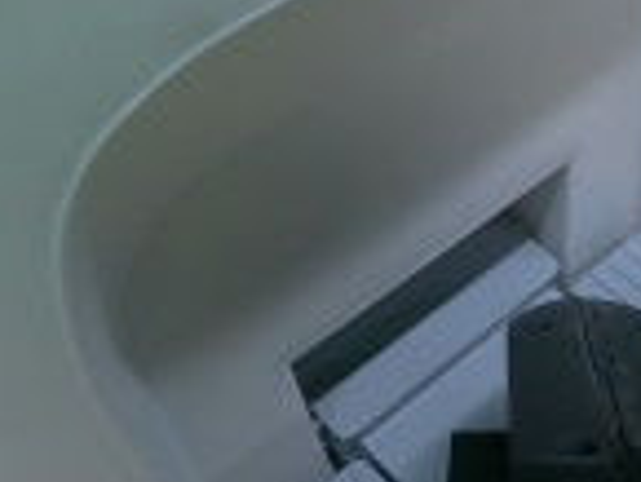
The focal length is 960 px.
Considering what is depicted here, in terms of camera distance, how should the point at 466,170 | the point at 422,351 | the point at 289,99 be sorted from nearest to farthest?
the point at 289,99, the point at 466,170, the point at 422,351

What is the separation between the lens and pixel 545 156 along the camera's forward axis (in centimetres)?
10.8

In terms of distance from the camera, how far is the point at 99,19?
56 millimetres

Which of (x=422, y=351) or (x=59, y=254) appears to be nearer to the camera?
(x=59, y=254)

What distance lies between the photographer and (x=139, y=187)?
69 millimetres

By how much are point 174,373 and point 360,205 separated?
0.89 inches

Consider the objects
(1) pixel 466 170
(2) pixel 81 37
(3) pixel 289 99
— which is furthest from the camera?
(1) pixel 466 170

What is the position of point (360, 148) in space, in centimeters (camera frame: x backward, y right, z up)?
(-8.6, 0.4, 0.8)

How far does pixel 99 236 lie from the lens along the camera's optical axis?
68 millimetres

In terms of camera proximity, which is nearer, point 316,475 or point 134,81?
point 134,81

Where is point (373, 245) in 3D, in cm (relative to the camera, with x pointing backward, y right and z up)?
(-9.7, 0.6, 0.0)

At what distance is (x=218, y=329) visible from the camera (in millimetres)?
90

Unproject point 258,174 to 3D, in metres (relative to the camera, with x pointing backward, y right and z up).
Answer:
(-0.080, -0.005, 0.005)

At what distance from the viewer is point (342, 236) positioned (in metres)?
0.09

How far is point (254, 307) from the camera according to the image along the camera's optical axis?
0.300 feet

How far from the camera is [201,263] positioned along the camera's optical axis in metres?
0.08

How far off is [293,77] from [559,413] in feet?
0.12

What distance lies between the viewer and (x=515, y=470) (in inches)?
2.94

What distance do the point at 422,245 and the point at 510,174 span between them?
1.3cm

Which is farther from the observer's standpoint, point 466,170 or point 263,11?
point 466,170

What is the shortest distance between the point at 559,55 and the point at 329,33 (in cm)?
3.3

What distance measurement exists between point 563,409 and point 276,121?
0.03 meters
